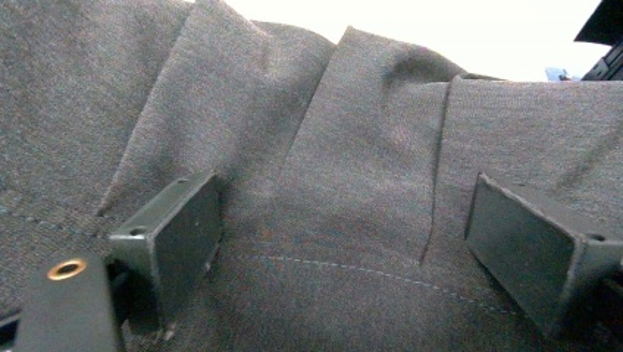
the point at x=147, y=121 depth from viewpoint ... 107 mm
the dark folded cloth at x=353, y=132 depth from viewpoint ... 115 mm
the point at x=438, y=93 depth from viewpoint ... 126 mm
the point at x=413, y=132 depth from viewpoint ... 118 mm
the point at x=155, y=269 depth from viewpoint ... 63 mm
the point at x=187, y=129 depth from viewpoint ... 109 mm
